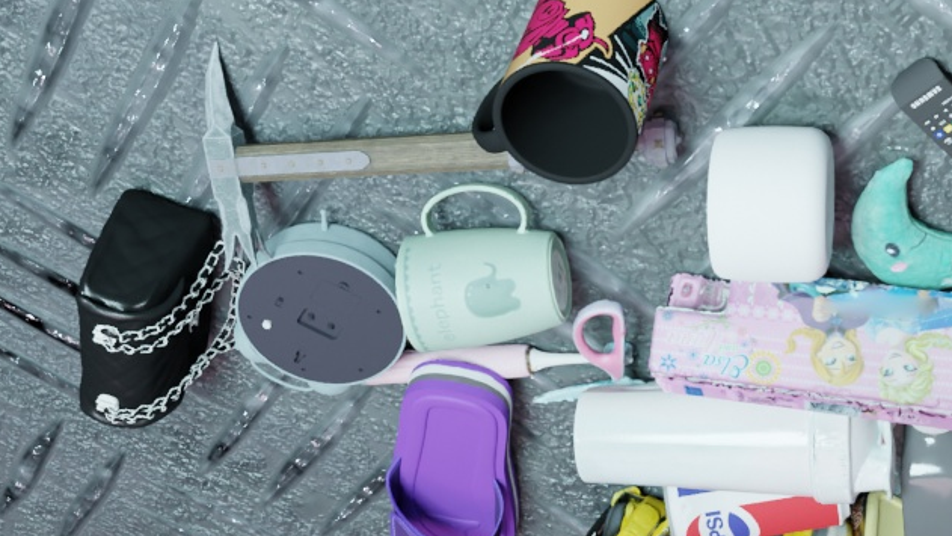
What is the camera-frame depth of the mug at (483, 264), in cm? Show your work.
Opposite edges: (395, 269), (571, 270)
True size across the view ≈ 12.0 cm
Apparent size = √((571 − 395)² + (270 − 269)²) = 176 px
Focal length ≈ 1380 px
Depth = focal length × true size / apparent size = 1380 × 12.0 / 176 = 94.1 cm
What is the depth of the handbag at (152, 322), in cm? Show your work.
Opposite edges: (140, 188), (140, 426)
True size across the view ≈ 17.4 cm
Apparent size = 426 − 188 = 238 px
Depth = focal length × true size / apparent size = 1380 × 17.4 / 238 = 100.9 cm
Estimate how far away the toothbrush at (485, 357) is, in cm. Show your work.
Opposite edges: (379, 372), (624, 363)
True size across the view ≈ 18.5 cm
Apparent size = √((624 − 379)² + (372 − 363)²) = 245 px
Depth = focal length × true size / apparent size = 1380 × 18.5 / 245 = 104.2 cm
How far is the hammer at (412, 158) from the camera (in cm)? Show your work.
Opposite edges: (204, 83), (673, 161)
True size across the view ≈ 30.5 cm
Apparent size = √((673 − 204)² + (161 − 83)²) = 475 px
Depth = focal length × true size / apparent size = 1380 × 30.5 / 475 = 88.6 cm
